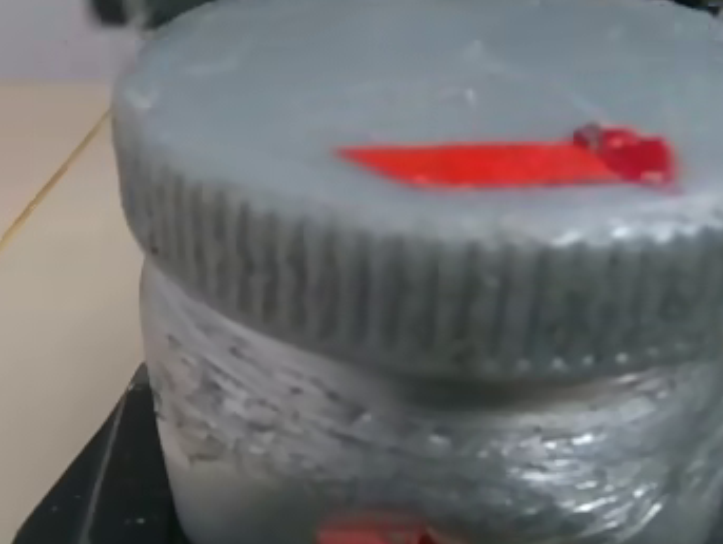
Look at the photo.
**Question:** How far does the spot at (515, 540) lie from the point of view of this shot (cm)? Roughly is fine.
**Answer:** 5

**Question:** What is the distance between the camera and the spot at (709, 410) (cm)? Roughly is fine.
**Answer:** 6

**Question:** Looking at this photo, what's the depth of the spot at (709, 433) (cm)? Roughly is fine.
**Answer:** 6

